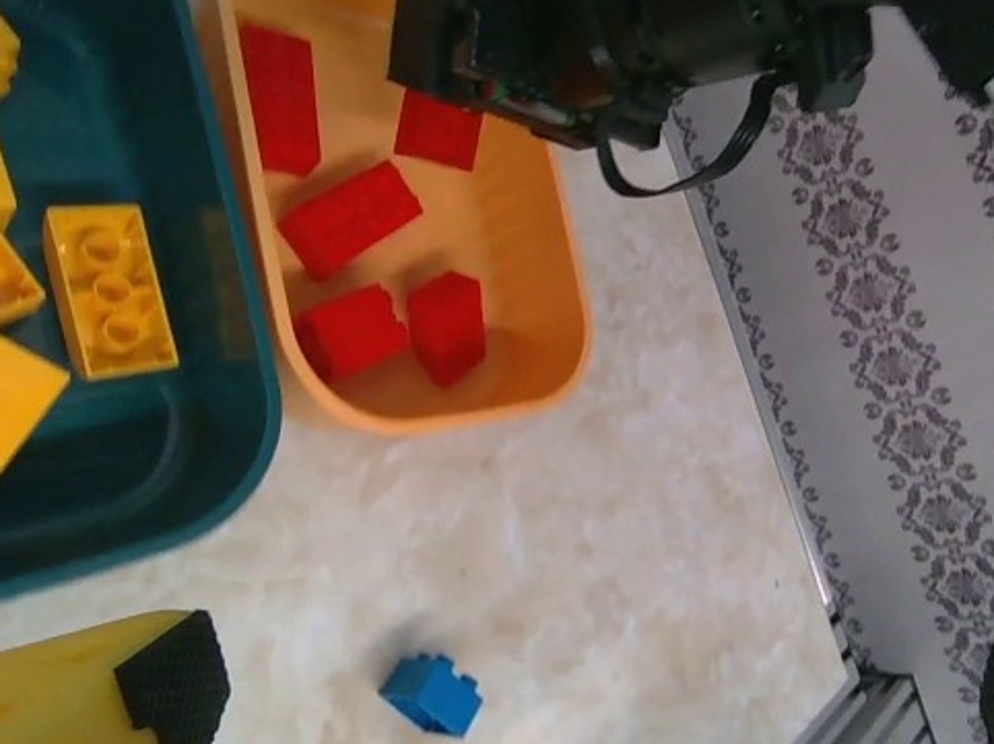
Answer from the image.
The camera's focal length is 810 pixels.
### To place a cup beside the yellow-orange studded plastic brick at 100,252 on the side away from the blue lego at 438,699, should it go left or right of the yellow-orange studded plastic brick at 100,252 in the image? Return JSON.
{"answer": "left"}

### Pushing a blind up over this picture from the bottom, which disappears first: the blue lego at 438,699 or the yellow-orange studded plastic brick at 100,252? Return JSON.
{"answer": "the blue lego"}

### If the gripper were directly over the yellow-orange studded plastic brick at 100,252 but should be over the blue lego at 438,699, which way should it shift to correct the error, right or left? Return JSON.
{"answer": "right"}

